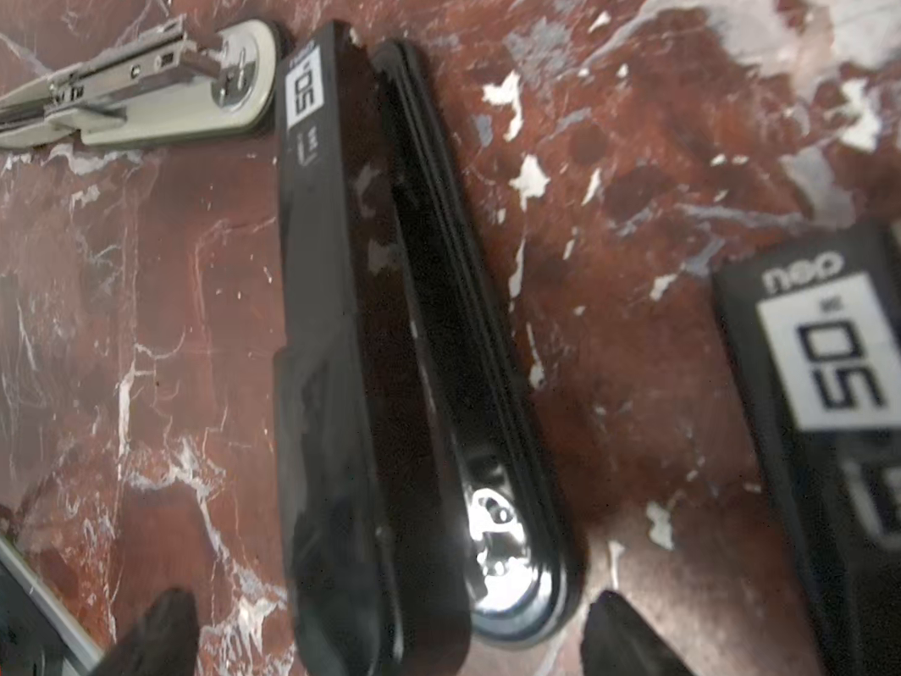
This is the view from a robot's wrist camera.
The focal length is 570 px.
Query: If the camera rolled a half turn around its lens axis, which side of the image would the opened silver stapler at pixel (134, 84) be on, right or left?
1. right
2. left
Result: 1
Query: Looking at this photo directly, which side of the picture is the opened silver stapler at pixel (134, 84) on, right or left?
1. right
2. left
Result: 2
